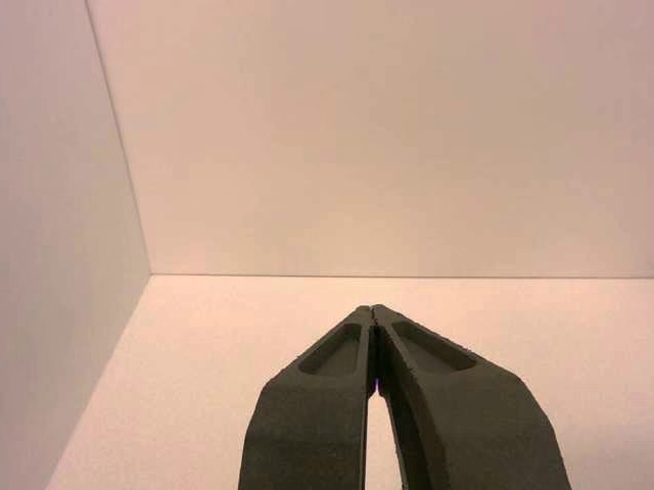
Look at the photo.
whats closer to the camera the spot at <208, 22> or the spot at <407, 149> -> The spot at <208, 22>.
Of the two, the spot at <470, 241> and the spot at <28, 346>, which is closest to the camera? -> The spot at <28, 346>.
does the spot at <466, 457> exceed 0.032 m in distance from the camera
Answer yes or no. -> Yes.
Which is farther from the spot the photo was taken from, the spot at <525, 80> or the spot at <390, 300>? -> The spot at <390, 300>.
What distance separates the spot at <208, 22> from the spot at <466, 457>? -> 0.522 m.
